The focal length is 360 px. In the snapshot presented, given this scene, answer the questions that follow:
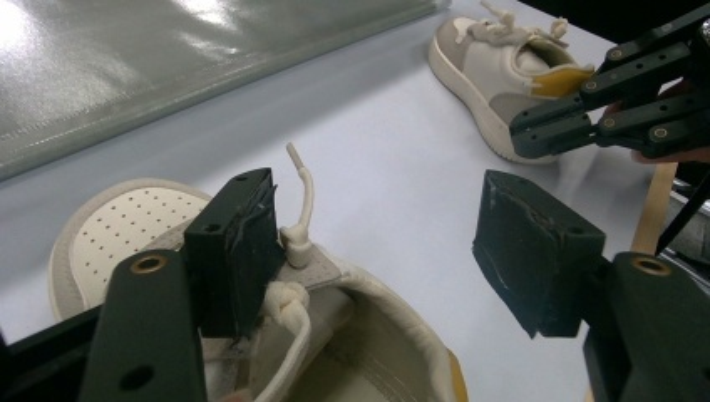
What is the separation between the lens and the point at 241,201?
0.271 feet

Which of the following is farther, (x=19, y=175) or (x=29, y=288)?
(x=19, y=175)

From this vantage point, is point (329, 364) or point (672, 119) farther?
point (672, 119)

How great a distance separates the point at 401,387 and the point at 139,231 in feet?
0.361

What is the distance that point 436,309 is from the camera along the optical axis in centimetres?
17.6

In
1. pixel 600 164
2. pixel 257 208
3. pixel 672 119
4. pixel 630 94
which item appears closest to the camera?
pixel 257 208

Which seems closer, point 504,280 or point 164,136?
point 504,280

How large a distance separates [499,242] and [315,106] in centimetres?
19.1

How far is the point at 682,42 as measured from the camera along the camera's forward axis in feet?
0.621

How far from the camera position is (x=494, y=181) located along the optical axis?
98 mm

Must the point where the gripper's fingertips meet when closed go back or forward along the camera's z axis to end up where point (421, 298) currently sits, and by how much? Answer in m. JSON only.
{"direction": "forward", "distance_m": 0.065}

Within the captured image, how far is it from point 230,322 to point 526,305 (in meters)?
0.066

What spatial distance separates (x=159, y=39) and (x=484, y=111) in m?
0.246

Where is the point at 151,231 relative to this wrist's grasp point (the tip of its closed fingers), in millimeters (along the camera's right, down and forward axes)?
(-84, 4, 18)

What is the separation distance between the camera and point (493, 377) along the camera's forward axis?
0.527ft

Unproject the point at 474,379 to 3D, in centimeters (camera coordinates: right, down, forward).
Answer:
(5.2, 7.8, 15.9)

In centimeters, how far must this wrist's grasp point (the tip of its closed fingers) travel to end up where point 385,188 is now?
10.8

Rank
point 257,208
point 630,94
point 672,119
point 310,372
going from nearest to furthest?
1. point 257,208
2. point 310,372
3. point 672,119
4. point 630,94

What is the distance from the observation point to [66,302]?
120 mm

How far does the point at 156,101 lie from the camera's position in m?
0.225

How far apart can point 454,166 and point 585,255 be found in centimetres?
17.7

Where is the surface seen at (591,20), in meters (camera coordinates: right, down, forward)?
(0.364, -0.277, 0.554)

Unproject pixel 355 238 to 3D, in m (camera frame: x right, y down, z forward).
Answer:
(0.000, 0.020, 0.193)

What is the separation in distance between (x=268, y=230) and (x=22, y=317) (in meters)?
0.126

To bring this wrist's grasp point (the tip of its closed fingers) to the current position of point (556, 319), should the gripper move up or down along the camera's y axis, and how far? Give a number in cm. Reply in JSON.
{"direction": "down", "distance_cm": 1.8}

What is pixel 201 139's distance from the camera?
21.7 centimetres

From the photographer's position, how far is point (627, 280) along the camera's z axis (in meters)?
0.065
